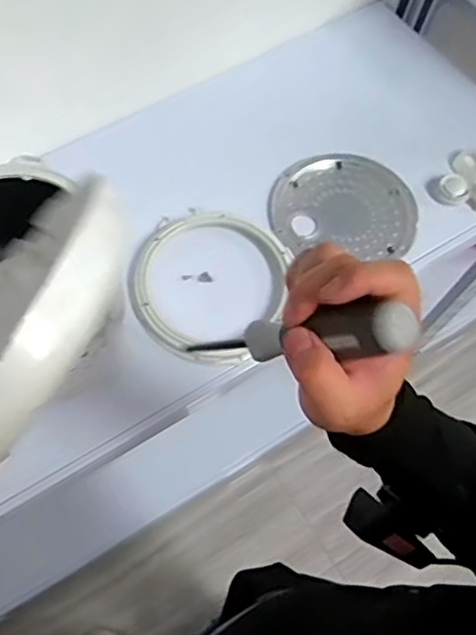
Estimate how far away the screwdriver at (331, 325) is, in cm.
37.0
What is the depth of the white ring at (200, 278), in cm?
72.0
